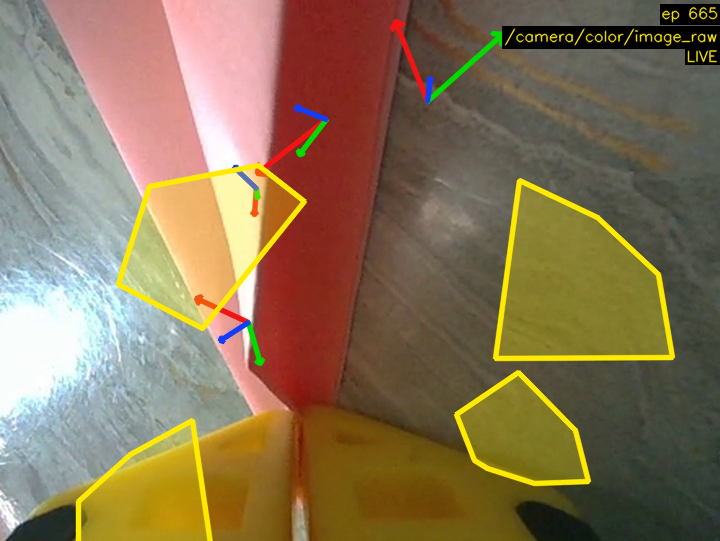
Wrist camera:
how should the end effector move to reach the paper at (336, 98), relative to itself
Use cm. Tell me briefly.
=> Move 0.3 cm right, 5.1 cm up and 0.0 cm forward.
